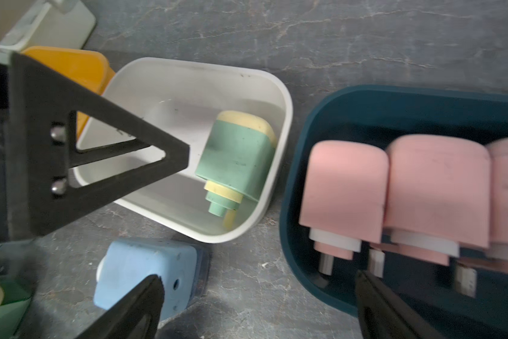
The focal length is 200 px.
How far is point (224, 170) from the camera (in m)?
0.169
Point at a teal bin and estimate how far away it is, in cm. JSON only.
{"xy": [496, 325], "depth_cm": 16.0}
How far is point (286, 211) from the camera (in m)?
0.161
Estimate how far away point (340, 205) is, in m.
0.140
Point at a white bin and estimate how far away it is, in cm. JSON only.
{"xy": [175, 93], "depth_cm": 31.1}
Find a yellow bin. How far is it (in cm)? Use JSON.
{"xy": [84, 65], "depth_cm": 33.1}
